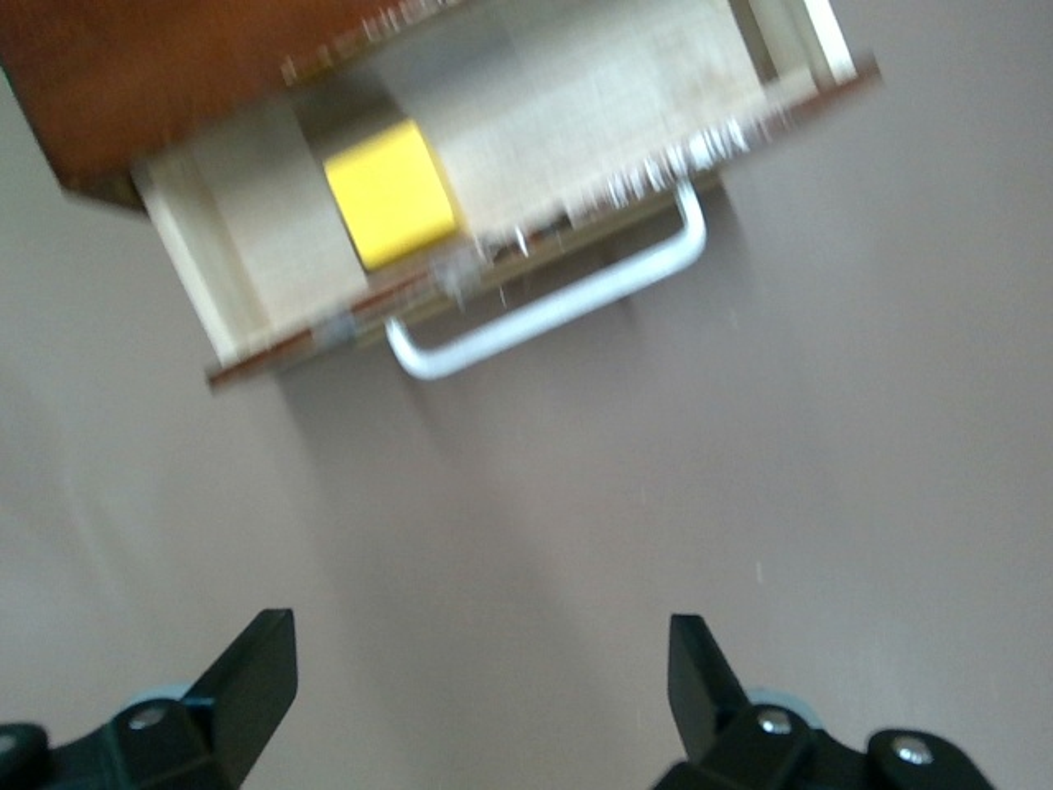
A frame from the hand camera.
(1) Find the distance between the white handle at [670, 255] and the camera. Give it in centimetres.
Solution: 30.6cm
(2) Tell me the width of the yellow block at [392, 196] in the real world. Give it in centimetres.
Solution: 5.0cm
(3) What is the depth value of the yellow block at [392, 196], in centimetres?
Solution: 29.5cm
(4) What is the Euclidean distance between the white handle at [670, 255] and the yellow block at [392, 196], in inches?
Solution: 5.3in
